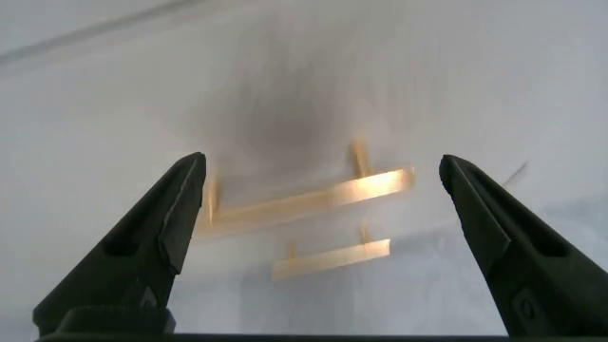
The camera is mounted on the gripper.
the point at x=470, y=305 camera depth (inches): 21
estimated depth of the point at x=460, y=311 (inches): 21
